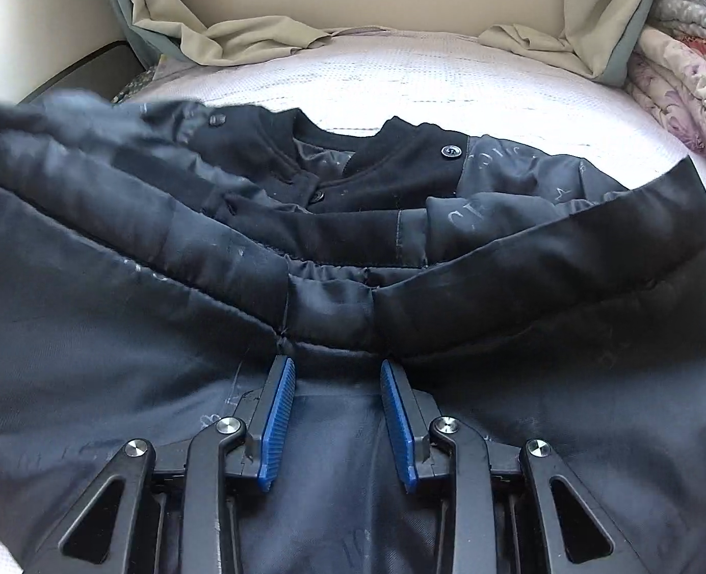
[INFO] pixel of the white quilted bed: [440, 72]
[INFO] large black jacket visible: yes
